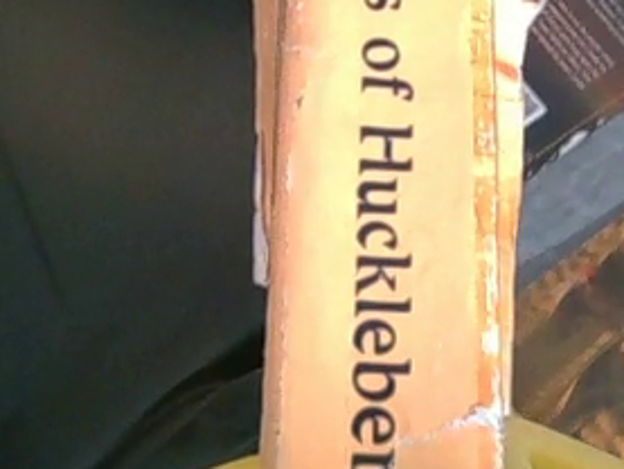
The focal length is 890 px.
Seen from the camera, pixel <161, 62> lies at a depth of 373 mm.
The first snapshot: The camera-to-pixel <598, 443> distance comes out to 406 mm.
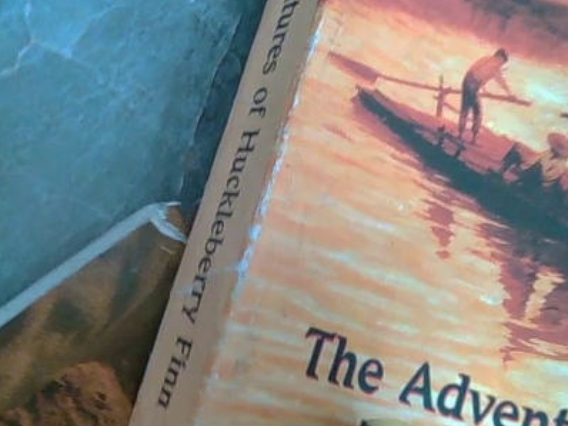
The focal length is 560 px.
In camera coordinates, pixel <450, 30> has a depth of 101 mm.
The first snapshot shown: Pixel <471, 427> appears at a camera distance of 64 mm.
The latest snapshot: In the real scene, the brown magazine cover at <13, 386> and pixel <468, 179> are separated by 83 mm, point to point.
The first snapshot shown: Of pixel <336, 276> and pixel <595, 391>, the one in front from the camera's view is pixel <336, 276>.
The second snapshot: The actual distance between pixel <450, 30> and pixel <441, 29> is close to 2 mm.
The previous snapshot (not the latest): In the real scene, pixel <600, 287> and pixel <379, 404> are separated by 398 mm, point to point.
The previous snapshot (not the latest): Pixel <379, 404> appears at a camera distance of 64 mm.
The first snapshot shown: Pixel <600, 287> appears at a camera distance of 437 mm.
